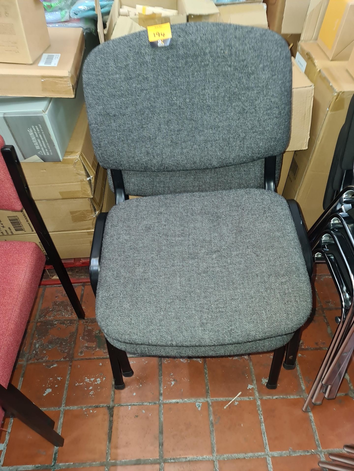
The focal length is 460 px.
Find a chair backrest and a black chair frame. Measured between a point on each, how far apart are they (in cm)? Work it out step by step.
Chair backrest: at (189, 100), depth ~ 102.3 cm
Black chair frame: at (278, 353), depth ~ 111.5 cm
Difference in the image plane ~ 62.2 cm
Depth difference = 111.5 - 102.3 = 9.2 cm
Distance = sqrt(difference in the image plane**2 + depth difference**2) = sqrt(62.2**2 + 9.2**2) = 62.9 cm
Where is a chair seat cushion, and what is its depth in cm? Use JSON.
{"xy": [201, 274], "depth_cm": 98.1}
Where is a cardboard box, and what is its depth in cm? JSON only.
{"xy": [67, 169], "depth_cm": 126.6}
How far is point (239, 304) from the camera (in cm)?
93.7
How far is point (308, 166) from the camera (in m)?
1.336
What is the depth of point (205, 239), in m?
1.039
